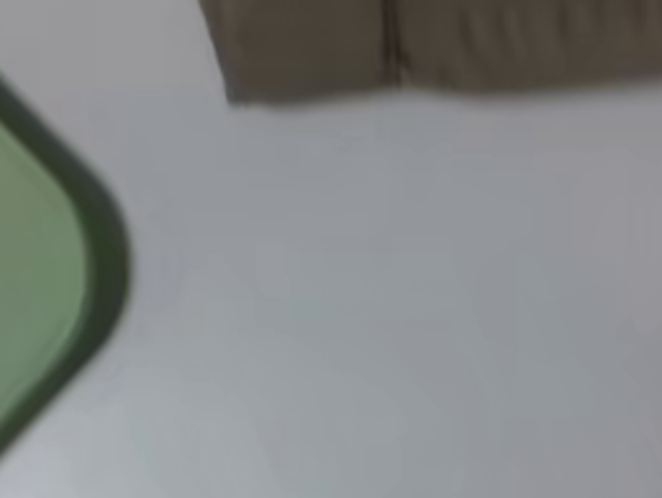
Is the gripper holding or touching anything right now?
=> Nothing that can be seen
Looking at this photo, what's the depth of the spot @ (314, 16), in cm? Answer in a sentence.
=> I'd estimate 37.5 centimeters.
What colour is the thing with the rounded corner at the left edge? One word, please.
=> Green
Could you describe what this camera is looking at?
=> The view is mostly a plain, pale grey surface, and the picture is rather blurry. A green object with a rounded corner and a darker rim pokes in from the left. Along the top is part of a brown item with a dark vertical line across it.
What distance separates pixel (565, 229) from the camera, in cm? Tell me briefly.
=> About 37.9 centimeters from the camera.
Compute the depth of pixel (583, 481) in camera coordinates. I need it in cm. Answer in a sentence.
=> The camera is 37.2 centimeters from pixel (583, 481).
